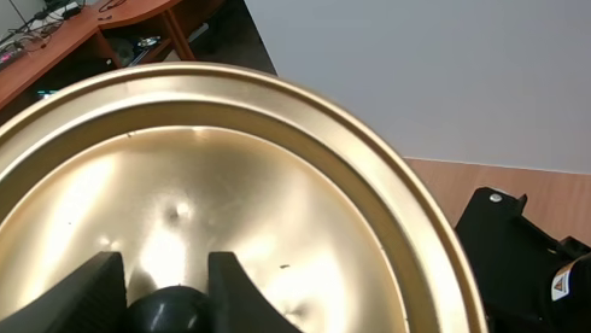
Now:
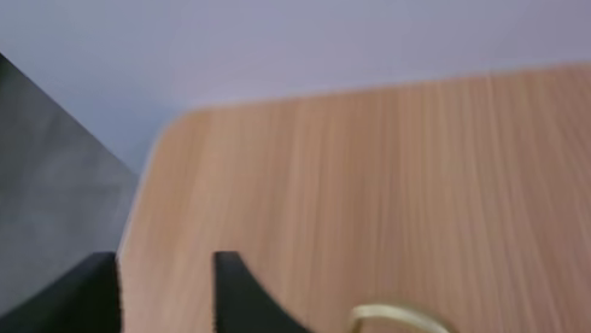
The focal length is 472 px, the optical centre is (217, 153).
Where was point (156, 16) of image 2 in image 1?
[400, 92]
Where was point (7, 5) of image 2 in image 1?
[310, 67]
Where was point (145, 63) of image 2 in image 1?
[379, 119]
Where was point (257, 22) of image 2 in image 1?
[466, 109]
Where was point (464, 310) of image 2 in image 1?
hidden
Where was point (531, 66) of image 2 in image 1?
out of view
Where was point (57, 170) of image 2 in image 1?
hidden
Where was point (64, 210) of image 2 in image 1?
hidden
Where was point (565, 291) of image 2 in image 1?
out of view
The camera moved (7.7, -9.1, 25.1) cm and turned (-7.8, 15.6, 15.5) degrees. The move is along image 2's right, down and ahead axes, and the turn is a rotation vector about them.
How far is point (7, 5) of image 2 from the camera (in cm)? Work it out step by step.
Same point in image 1: (310, 67)
Lens distortion: small
Corrected for the turn = (310, 67) rotated by (7.8, -15.6, -15.5) degrees = (147, -5)
Parallax in x = 147 − 7 = 140 px
Pixels from centre = 147 − 217 = -70 px
Depth = (focal length × move right − pixels from centre × move ahead) ÷ parallax = (472 × 7.7 − (-70) × 25.1) ÷ 140 = (3634.4 − (-1757)) ÷ 140 = 5391.4 ÷ 140 = 38.5 cm
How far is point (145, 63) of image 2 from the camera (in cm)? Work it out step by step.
Same point in image 1: (379, 119)
Lens distortion: small
Corrected for the turn = (379, 119) rotated by (7.8, -15.6, -15.5) degrees = (225, 33)
Parallax in x = 225 − 145 = 80 px
Pixels from centre = 225 − 217 = 8 px
Depth = (focal length × move right − pixels from centre × move ahead) ÷ parallax = (472 × 7.7 − 8 × 25.1) ÷ 80 = (3634.4 − 200.8) ÷ 80 = 3433.6 ÷ 80 = 42.9 cm
